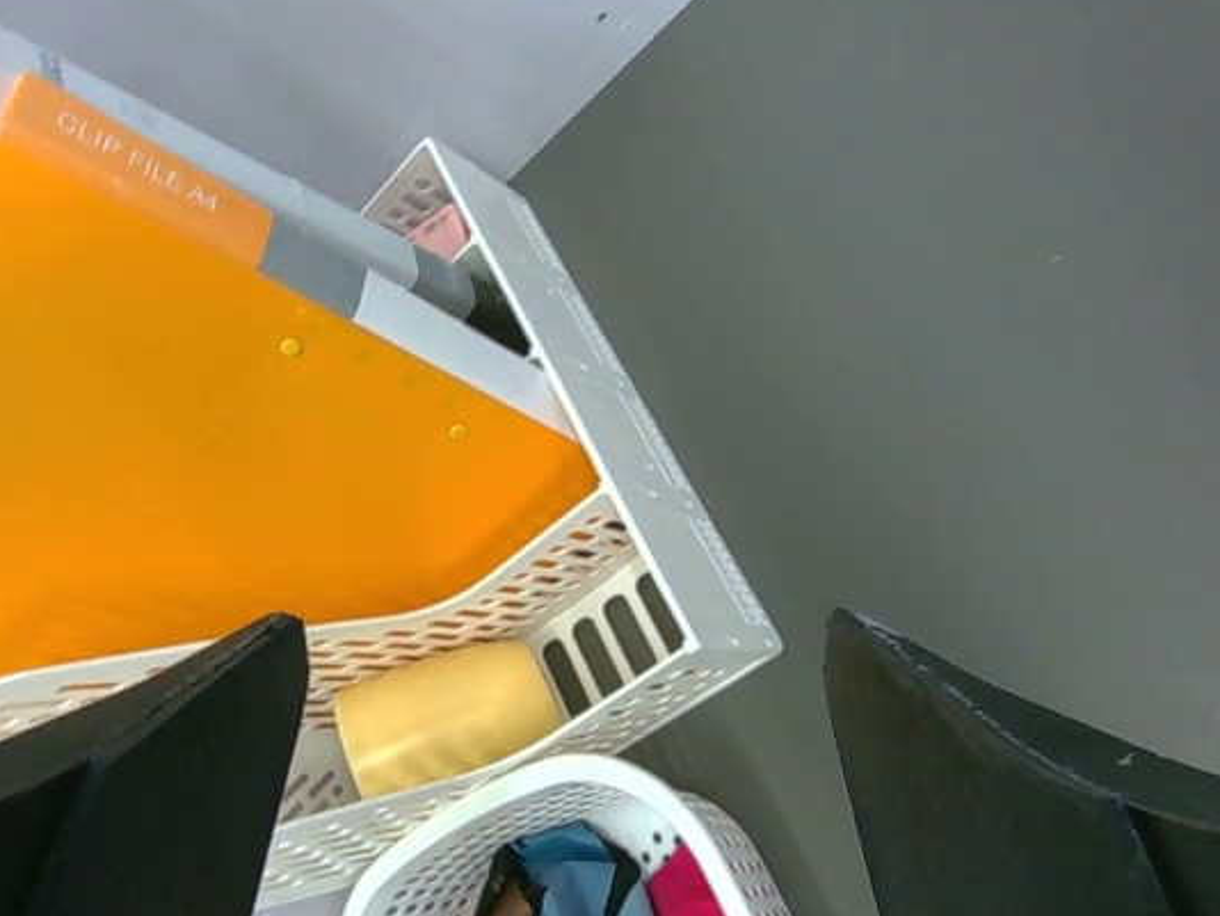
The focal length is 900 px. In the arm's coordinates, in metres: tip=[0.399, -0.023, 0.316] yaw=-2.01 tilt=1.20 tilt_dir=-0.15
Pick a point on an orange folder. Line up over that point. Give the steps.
Orange folder: pixel (119, 444)
Going straight down, the gripper lands at: (976, 694)
Gap right in the picture ≈ -0.246 m
Gap up in the picture ≈ 0.092 m
Picture right, in the arm's axes = (cos(yaw), sin(yaw)) = (cos(-2.01), sin(-2.01)) = (-0.425, -0.905)
Picture up, in the arm's axes = (-sin(yaw), cos(yaw)) = (0.905, -0.425)
Move = gap right · picture right + gap up · picture up = -0.246 · (-0.425, -0.905) + 0.092 · (0.905, -0.425) = (0.188, 0.184) m
New position = tip + move = (0.399, -0.023) + (0.188, 0.184) = (0.587, 0.161) m
Length of the move = √(0.188² + 0.184²) = 0.263 m
Lined up before the move (within 0.02 m)? 0.263 ≥ 0.02, so no
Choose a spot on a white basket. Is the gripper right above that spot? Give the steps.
White basket: pixel (410, 912)
Going straight down, the gripper lands at: (976, 694)
Gap right in the picture ≈ -0.275 m
Gap up in the picture ≈ -0.109 m
Picture right, in the arm's axes = (cos(yaw), sin(yaw)) = (cos(-2.01), sin(-2.01)) = (-0.425, -0.905)
Picture up, in the arm's axes = (-sin(yaw), cos(yaw)) = (0.905, -0.425)
Move = gap right · picture right + gap up · picture up = -0.275 · (-0.425, -0.905) + (-0.109) · (0.905, -0.425) = (0.018, 0.295) m
New position = tip + move = (0.399, -0.023) + (0.018, 0.295) = (0.417, 0.272) m
Length of the move = √(0.018² + 0.295²) = 0.296 m
Lined up (within 0.02 m)? 0.296 ≥ 0.02, so no
